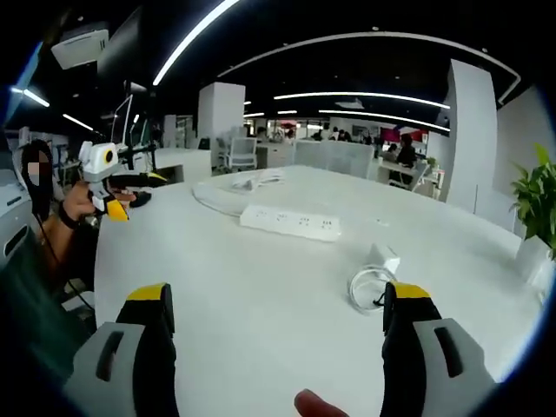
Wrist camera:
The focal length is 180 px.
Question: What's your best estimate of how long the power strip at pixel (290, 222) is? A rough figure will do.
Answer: I make the power strip at pixel (290, 222) about 20 centimeters.

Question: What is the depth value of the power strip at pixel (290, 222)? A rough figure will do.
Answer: Estimated at 35 centimeters.

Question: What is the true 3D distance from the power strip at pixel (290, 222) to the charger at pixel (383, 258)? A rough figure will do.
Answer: Close to 18 centimeters.

